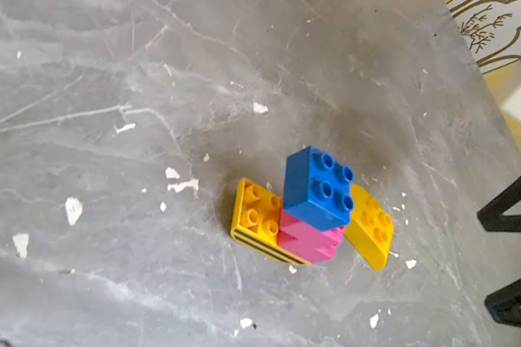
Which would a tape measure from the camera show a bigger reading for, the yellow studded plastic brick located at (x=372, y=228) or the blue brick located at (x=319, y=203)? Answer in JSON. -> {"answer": "the yellow studded plastic brick"}
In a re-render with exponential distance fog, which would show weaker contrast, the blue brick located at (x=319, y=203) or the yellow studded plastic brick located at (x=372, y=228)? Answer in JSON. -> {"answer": "the yellow studded plastic brick"}
